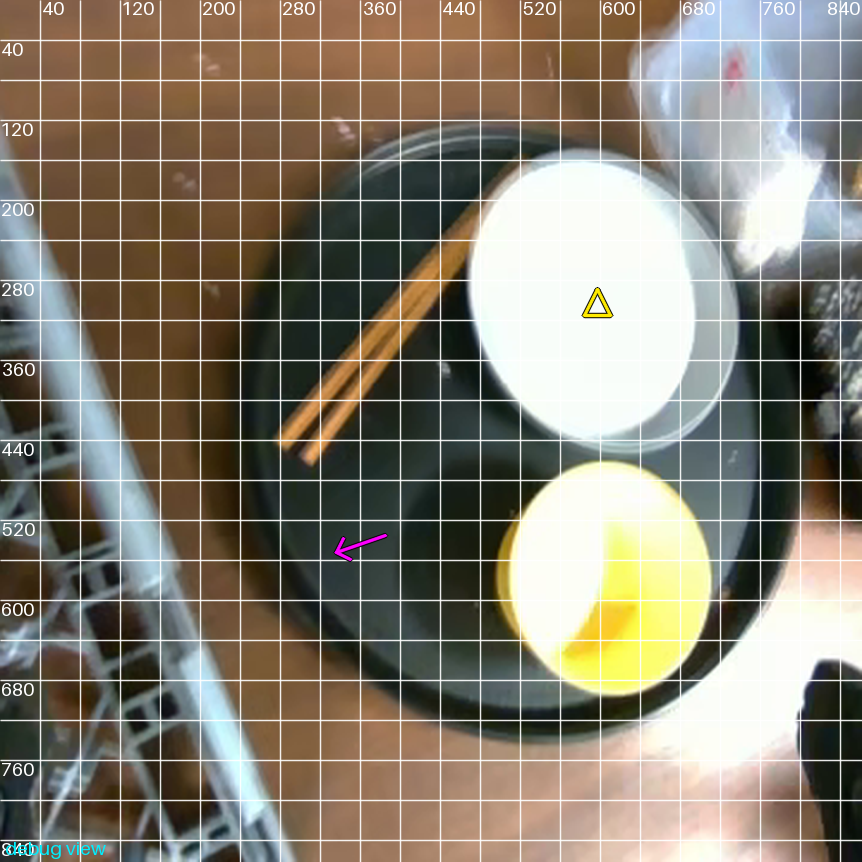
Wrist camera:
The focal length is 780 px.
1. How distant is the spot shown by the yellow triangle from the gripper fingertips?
43 centimetres
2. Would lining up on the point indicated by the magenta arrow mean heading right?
No
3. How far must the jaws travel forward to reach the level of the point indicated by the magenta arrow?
28 centimetres
